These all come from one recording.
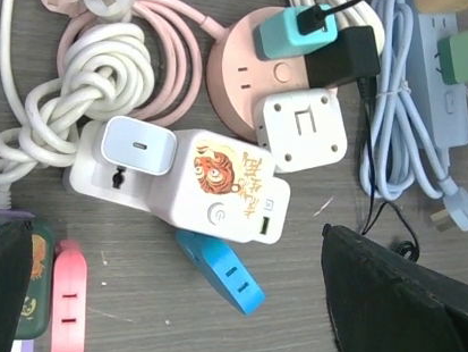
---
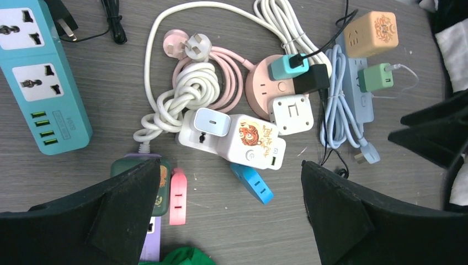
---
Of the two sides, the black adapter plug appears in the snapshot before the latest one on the right.
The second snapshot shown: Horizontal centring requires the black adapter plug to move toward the left.
